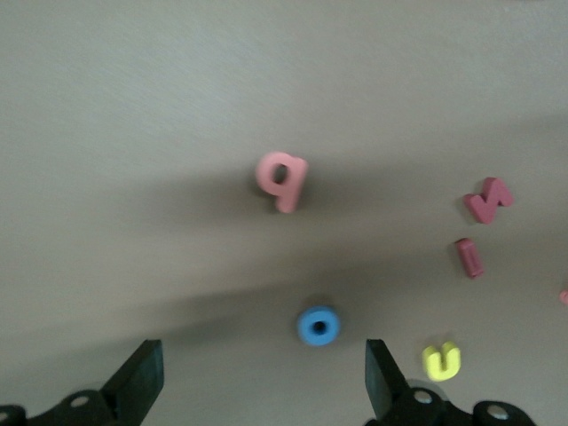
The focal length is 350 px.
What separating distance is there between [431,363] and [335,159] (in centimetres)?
16.1

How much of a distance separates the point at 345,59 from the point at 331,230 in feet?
0.328

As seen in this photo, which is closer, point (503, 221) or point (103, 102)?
point (103, 102)

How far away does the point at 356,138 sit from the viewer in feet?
0.670

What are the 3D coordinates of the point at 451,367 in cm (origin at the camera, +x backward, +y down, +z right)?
(-24.4, 10.8, 11.8)

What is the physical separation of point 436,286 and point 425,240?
35 millimetres

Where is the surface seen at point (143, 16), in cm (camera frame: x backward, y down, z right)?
(-17.5, -10.3, -7.4)

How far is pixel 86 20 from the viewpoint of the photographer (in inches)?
6.79

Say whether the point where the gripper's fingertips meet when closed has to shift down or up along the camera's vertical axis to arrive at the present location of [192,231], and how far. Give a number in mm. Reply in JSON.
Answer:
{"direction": "up", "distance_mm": 54}

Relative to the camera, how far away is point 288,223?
211 millimetres

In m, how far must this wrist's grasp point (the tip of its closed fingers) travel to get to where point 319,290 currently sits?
0.069

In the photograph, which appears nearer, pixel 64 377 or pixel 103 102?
pixel 103 102

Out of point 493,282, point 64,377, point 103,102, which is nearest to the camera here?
point 103,102

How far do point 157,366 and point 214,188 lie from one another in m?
0.098

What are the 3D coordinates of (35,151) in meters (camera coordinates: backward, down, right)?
(-0.183, -0.035, -0.135)

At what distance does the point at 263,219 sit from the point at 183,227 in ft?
0.155

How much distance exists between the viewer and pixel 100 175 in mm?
190

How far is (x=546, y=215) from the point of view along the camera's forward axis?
0.234m

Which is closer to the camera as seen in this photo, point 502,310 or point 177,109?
point 177,109

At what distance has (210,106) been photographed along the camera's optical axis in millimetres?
190

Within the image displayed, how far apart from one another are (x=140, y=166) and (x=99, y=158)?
22 mm

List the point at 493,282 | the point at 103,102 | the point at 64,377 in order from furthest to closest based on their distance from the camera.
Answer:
the point at 493,282 > the point at 64,377 > the point at 103,102

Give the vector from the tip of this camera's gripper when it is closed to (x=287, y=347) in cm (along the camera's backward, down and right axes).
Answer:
(-6.5, 2.5, 1.1)

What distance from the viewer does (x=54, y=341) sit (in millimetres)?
207

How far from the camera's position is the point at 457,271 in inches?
9.22

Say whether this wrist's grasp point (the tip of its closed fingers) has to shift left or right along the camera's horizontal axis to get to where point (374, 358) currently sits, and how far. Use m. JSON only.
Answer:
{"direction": "right", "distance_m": 0.044}

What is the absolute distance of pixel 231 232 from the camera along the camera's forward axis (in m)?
0.207
